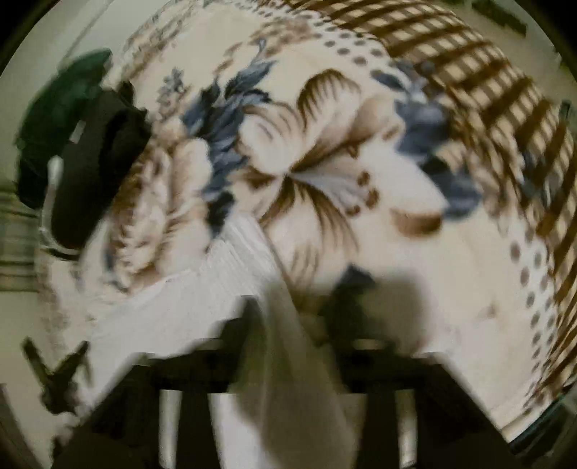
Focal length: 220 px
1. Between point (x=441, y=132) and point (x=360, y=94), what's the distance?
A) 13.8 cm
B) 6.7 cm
B
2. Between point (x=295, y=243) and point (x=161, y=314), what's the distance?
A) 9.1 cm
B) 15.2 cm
B
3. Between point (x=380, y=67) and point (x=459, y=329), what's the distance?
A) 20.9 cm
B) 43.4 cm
A
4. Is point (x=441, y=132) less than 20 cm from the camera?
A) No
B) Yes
B
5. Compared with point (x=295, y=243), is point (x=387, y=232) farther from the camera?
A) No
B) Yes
A
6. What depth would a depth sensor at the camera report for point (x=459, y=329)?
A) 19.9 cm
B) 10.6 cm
B
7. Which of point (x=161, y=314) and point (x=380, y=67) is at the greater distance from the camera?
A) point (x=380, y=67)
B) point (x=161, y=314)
B
